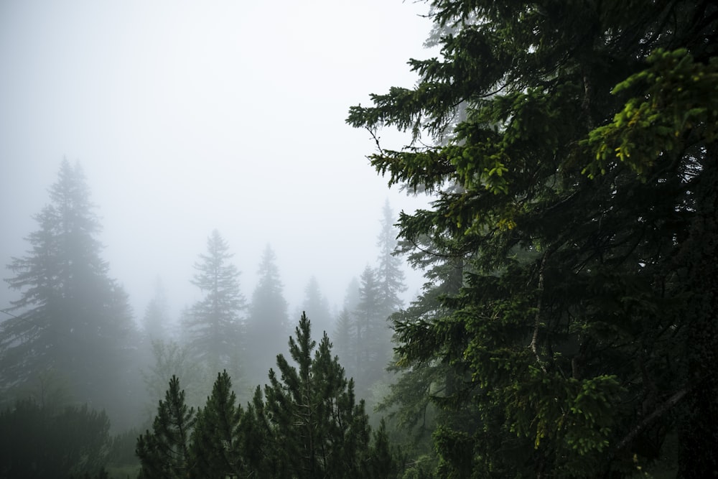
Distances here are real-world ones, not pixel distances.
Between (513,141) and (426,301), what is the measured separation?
9537 mm

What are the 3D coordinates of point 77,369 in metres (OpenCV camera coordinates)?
(-22.08, 10.21, 24.91)

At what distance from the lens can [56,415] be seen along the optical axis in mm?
17500

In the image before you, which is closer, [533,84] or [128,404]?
[533,84]

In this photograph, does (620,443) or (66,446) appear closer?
(620,443)

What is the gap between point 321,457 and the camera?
207 inches

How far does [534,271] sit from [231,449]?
5.36m

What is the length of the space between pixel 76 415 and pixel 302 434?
1850cm

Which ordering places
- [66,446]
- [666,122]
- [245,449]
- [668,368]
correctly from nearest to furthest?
1. [666,122]
2. [668,368]
3. [245,449]
4. [66,446]

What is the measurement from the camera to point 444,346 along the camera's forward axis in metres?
4.28

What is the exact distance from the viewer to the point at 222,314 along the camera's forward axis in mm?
34375

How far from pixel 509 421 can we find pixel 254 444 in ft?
12.9

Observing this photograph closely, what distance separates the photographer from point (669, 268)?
308 centimetres

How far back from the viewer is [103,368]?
26516mm

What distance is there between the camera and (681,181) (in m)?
3.76

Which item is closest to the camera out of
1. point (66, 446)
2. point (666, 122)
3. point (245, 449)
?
point (666, 122)

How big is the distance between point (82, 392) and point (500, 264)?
32.4 metres

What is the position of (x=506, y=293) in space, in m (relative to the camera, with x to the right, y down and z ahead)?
(2.01, 0.73, 4.32)

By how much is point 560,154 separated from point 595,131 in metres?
1.55

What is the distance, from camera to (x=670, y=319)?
2.95 metres

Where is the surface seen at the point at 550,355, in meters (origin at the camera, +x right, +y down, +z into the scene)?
(2.13, 1.29, 3.53)

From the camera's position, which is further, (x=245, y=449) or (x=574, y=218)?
(x=245, y=449)

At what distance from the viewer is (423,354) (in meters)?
4.12
